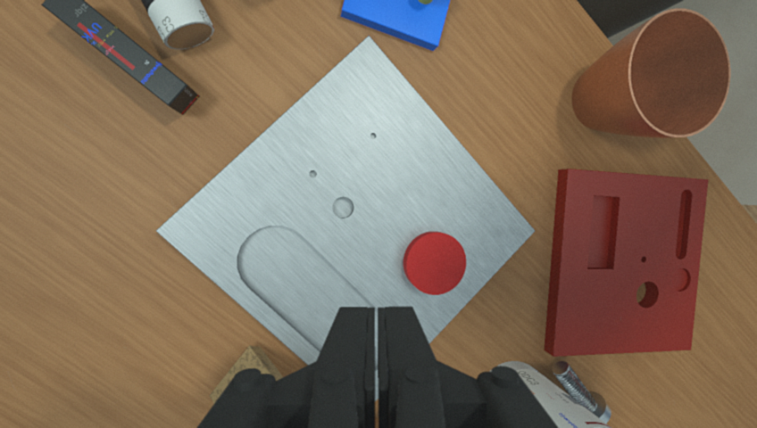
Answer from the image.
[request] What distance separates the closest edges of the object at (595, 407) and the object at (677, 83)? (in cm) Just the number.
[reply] 19.7
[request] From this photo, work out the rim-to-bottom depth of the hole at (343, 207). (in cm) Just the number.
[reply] 0.7
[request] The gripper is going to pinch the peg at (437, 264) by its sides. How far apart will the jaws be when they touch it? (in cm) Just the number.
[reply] 5.0
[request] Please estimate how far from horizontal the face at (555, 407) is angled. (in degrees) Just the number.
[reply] 90
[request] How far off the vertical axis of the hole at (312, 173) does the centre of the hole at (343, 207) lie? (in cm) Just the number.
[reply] 3.4
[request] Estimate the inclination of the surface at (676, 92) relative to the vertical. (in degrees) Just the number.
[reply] 13
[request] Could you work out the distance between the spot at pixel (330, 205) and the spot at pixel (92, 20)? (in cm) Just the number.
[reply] 18.2
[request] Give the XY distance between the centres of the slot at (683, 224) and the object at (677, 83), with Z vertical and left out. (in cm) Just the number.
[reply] 14.2
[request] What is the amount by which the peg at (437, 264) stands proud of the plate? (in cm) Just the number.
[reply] 1.0
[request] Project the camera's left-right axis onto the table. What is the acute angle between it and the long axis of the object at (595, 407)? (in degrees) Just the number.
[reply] 52
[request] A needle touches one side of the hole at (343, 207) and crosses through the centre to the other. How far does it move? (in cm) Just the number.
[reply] 1.6
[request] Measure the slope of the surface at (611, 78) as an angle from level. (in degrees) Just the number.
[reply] 80
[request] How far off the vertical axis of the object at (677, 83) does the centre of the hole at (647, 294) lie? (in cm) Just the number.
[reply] 18.4
